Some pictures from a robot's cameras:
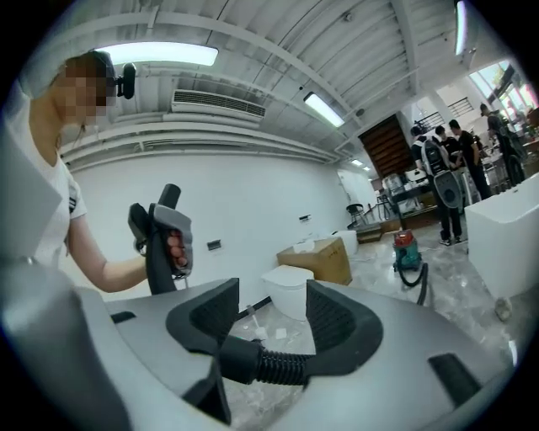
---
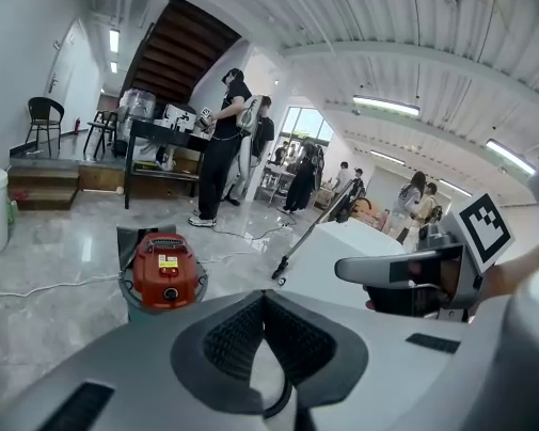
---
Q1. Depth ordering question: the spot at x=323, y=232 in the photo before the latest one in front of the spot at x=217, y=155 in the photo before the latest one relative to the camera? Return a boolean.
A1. False

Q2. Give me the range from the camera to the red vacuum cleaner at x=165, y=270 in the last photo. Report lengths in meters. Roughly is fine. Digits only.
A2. 0.4

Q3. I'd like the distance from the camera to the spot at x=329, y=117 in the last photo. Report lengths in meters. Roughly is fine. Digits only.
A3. 3.9

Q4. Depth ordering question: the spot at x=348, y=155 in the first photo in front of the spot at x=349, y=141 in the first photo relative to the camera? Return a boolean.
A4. False

